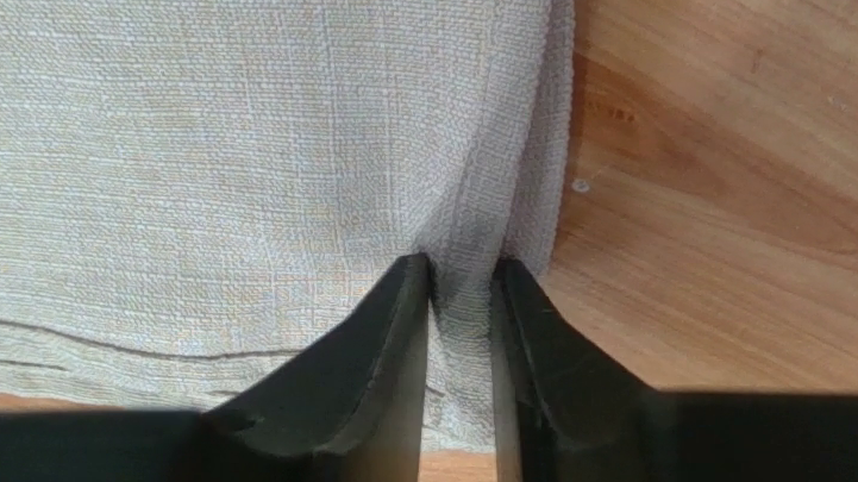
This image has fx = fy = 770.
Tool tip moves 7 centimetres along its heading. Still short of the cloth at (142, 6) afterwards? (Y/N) N
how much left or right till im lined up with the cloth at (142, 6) left by 5.5 centimetres
